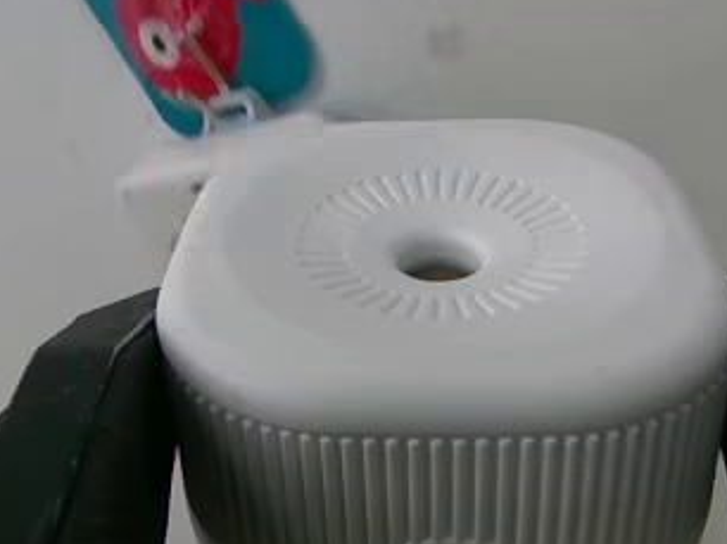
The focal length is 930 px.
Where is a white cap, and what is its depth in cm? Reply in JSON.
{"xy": [447, 338], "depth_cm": 7.8}
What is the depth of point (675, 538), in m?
0.08
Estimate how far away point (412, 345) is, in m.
0.08
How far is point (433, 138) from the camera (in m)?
0.12
